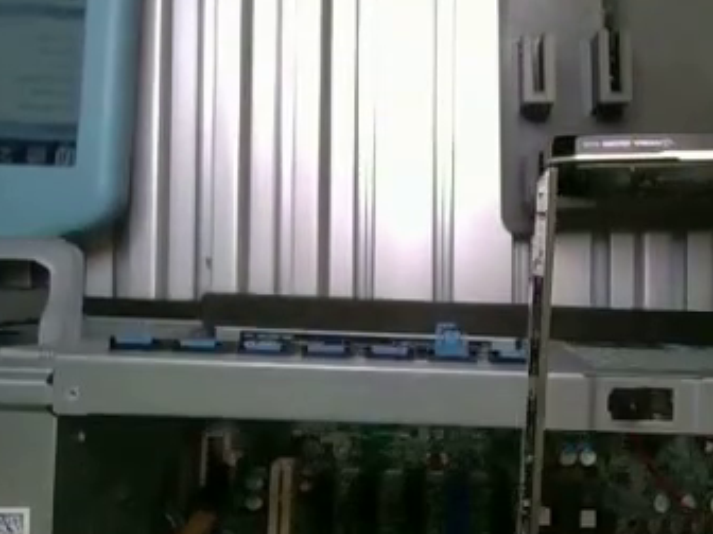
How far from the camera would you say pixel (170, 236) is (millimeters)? Roughly 428 millimeters from the viewpoint.
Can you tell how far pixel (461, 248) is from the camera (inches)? That's 16.3 inches.
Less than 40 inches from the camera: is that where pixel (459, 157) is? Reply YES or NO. YES.
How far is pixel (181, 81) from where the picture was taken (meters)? I'd estimate 0.429 meters.
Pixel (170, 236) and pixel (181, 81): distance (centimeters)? I get 7.8 centimeters.
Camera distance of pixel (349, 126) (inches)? The depth is 16.6 inches.
